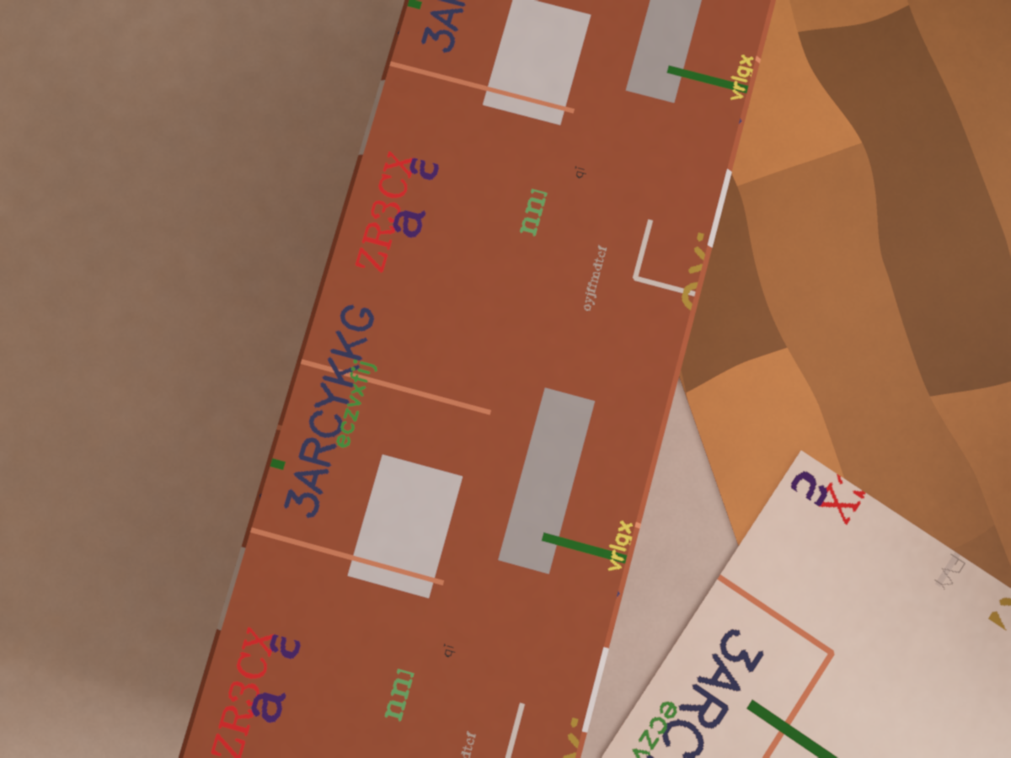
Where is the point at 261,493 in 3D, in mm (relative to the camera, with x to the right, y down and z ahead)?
(-34, 16, 203)

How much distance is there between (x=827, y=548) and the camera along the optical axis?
35.9cm

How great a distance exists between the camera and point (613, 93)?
21.2 centimetres

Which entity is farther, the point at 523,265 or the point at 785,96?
the point at 785,96

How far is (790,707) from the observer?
1.160ft

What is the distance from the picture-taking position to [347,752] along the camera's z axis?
0.648 feet

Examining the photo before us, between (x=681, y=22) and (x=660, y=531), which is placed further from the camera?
(x=660, y=531)

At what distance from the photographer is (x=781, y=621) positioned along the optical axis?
35.7 cm

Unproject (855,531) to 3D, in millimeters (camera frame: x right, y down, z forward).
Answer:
(87, 38, 360)

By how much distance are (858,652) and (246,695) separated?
20.0cm

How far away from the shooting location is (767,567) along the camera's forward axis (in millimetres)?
359

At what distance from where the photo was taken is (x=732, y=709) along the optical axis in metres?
0.35

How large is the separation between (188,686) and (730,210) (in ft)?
0.60

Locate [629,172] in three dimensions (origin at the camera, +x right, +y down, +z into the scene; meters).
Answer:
(0.018, -0.030, 0.210)

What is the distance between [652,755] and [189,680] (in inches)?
4.53

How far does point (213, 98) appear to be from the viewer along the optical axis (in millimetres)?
379

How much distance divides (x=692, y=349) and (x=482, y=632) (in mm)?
180

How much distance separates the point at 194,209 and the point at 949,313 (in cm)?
19.6

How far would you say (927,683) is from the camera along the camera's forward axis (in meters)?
0.35

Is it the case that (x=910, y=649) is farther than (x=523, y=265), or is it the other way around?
(x=910, y=649)

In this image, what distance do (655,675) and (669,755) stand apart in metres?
0.02
